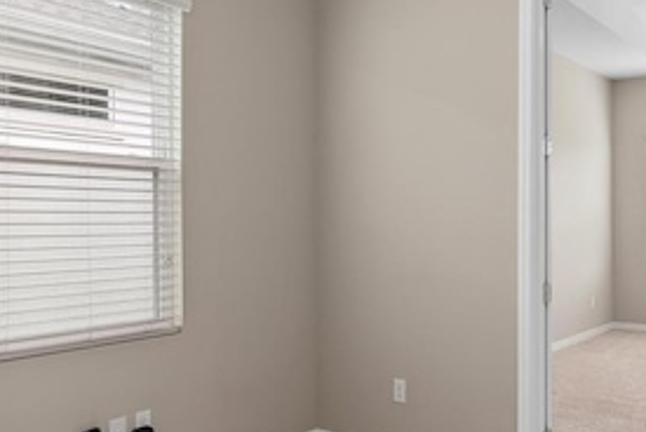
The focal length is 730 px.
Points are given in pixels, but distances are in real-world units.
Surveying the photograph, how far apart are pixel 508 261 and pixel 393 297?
2.18 feet

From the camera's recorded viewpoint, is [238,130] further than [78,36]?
Yes

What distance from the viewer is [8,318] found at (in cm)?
273

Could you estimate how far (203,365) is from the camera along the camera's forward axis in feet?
11.0

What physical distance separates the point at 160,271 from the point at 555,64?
15.2 feet

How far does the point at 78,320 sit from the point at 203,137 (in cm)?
95

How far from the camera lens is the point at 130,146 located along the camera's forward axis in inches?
122

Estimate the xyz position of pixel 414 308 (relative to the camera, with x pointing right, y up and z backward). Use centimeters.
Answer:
(46, -45, -353)

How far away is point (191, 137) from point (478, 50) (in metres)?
1.35

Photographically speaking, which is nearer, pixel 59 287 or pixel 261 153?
pixel 59 287

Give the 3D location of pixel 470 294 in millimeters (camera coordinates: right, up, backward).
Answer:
(695, -364, -3329)

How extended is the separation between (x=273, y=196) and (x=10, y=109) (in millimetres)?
1317

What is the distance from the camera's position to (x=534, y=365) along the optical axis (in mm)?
3129

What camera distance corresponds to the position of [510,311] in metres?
3.19

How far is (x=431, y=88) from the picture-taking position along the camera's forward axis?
136 inches

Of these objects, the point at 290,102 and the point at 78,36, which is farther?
the point at 290,102

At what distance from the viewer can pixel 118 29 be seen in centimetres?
305

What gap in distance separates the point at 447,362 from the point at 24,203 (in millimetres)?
1920

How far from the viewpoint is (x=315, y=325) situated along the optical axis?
3.94 metres

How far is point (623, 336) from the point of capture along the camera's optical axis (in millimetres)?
6990

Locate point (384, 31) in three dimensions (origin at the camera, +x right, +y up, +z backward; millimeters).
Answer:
(318, 922, -3637)
